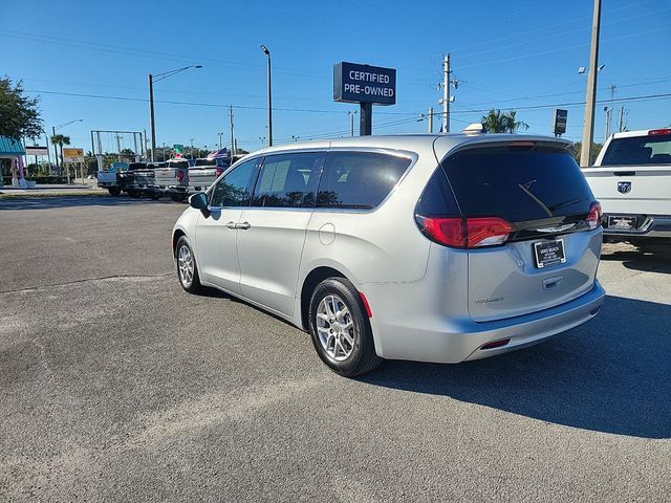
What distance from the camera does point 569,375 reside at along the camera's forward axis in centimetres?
384

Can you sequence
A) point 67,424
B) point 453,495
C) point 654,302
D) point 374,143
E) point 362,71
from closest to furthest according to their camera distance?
point 453,495 → point 67,424 → point 374,143 → point 654,302 → point 362,71

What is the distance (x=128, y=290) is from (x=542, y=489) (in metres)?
5.40

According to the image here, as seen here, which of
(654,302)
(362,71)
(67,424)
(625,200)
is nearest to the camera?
(67,424)

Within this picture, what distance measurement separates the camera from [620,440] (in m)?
2.97

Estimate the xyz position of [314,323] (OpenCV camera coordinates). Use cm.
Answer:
(-17, 57, 404)

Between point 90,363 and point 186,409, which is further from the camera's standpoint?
point 90,363

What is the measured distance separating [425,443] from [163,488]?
1441mm

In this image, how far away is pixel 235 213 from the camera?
507cm

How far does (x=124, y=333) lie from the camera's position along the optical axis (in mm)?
4824

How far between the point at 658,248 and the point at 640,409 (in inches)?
291

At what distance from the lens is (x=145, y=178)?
27.6m

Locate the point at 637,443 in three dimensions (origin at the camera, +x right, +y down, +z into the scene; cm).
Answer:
(173, 110, 293)

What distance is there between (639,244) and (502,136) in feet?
23.0

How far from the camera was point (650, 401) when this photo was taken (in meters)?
3.42

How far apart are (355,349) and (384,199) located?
108cm

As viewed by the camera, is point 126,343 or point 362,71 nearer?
point 126,343

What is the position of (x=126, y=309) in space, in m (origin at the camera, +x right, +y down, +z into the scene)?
(-2.31, 0.64, 5.63)

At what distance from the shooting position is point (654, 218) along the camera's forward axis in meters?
6.88

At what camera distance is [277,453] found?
287 centimetres

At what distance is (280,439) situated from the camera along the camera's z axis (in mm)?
3006

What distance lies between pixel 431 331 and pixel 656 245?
8.47 metres
